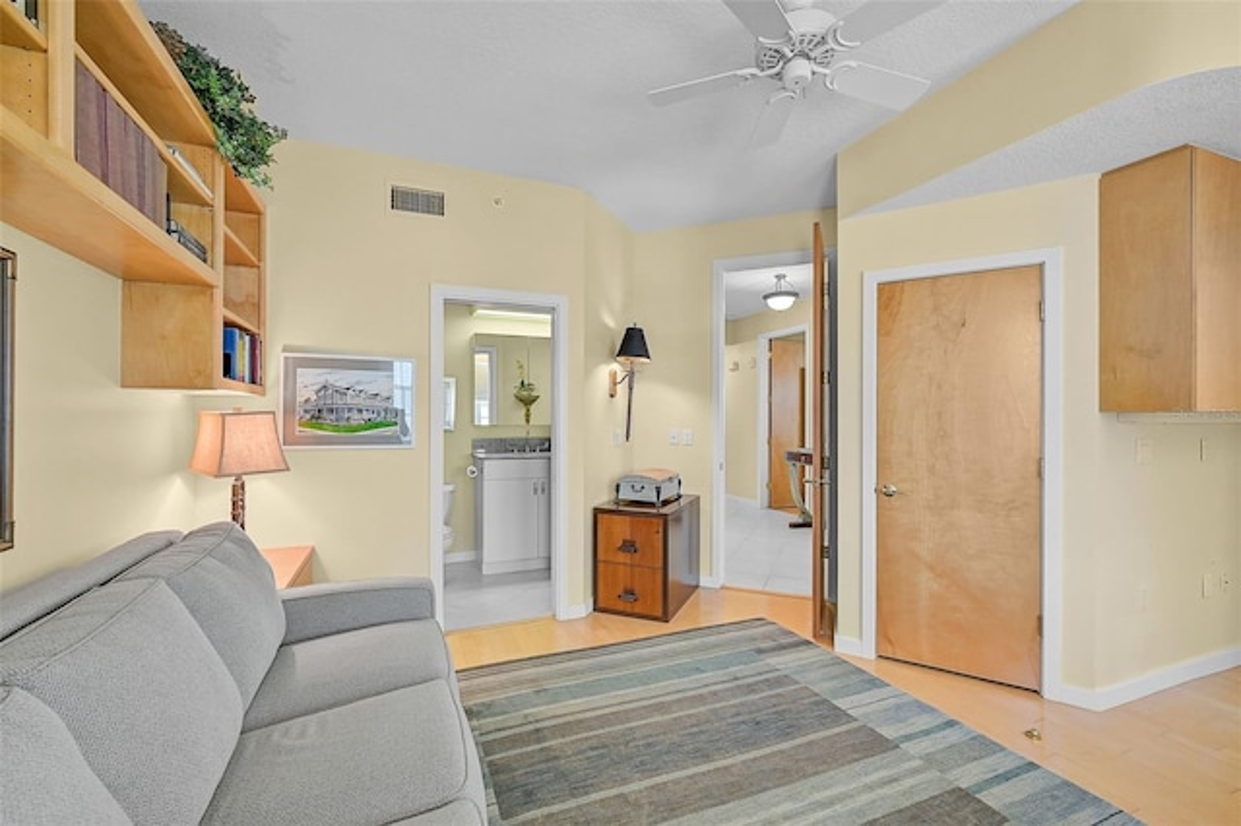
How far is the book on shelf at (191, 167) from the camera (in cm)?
179.0
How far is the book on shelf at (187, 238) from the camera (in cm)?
178.5
